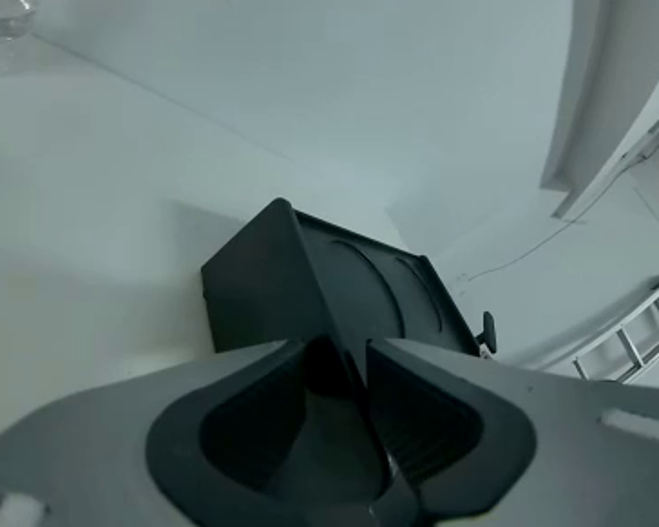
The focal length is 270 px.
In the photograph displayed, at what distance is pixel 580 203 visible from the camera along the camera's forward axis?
47.15 inches

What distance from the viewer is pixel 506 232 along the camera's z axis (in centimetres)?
151.0

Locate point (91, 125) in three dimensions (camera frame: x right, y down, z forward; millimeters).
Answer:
(-165, -87, 136)

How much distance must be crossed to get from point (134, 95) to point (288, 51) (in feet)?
0.489

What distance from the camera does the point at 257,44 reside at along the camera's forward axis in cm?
19.4

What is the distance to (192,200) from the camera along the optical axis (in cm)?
18.8

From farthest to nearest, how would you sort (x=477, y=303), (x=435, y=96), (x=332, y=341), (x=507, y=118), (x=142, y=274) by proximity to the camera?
(x=477, y=303)
(x=507, y=118)
(x=435, y=96)
(x=142, y=274)
(x=332, y=341)

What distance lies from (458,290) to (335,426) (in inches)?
77.02

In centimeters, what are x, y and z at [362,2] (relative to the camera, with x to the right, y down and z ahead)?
(3.3, -24.4, 18.6)

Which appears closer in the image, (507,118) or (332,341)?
(332,341)

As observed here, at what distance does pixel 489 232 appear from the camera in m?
1.433

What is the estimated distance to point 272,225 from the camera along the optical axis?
0.126 metres

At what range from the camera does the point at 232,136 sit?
27.0 cm

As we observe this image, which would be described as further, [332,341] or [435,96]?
[435,96]

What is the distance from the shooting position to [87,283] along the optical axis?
0.355ft

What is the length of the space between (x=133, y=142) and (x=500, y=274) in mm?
2056

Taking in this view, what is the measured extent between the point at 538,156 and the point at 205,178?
1.052 meters

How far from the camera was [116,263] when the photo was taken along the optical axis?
0.408 feet

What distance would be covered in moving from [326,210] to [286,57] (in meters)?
0.205

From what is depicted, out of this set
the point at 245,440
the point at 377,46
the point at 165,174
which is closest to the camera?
the point at 245,440

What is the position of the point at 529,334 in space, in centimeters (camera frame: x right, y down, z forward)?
(131.1, 51.4, 159.9)

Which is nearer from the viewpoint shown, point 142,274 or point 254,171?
point 142,274

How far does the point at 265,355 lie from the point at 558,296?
2.096 meters
